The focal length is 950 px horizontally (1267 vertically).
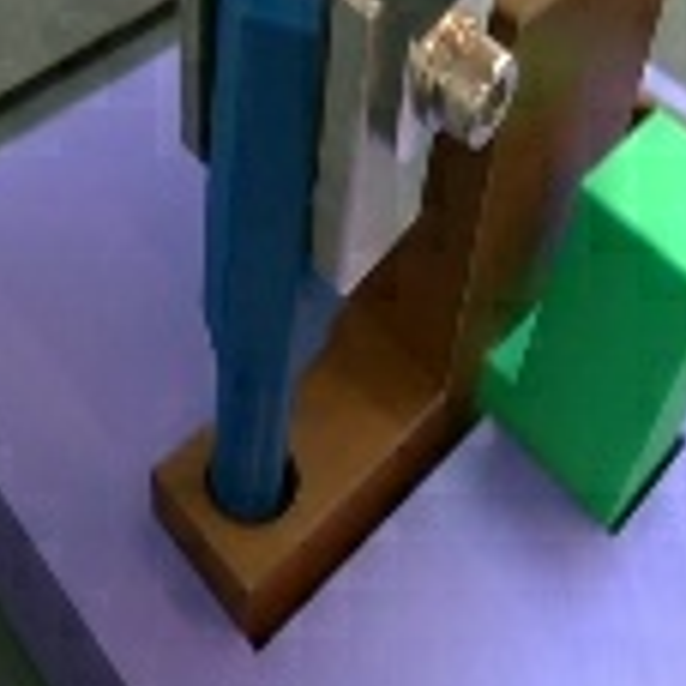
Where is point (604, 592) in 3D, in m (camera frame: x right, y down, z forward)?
(0.055, 0.040, 0.206)

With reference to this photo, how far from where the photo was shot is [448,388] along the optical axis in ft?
0.697

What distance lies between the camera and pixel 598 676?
195 millimetres

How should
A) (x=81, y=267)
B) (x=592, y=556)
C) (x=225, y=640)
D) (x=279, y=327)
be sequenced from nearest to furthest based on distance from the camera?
(x=279, y=327) → (x=225, y=640) → (x=592, y=556) → (x=81, y=267)

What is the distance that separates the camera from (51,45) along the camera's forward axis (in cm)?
35.1

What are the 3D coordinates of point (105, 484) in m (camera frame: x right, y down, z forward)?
(-0.052, 0.023, 0.200)

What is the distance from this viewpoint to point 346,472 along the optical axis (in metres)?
0.200

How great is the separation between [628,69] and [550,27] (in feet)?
0.141

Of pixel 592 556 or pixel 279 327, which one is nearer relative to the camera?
pixel 279 327

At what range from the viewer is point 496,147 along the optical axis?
178mm

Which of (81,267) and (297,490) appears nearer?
(297,490)

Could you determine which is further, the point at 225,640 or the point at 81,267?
the point at 81,267

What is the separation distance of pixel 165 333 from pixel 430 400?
0.211ft

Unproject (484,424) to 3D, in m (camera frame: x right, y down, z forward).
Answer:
(0.032, 0.014, 0.226)

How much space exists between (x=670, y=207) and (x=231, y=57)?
97 mm

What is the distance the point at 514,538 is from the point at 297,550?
5.0 cm

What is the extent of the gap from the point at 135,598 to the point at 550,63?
112mm

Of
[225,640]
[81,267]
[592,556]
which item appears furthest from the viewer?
[81,267]

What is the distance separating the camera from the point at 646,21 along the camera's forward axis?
0.683 ft

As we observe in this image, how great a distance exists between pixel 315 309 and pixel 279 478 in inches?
1.42

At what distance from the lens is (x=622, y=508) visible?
0.213 meters

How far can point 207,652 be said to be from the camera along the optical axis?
0.183 m

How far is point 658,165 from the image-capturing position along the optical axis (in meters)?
0.195
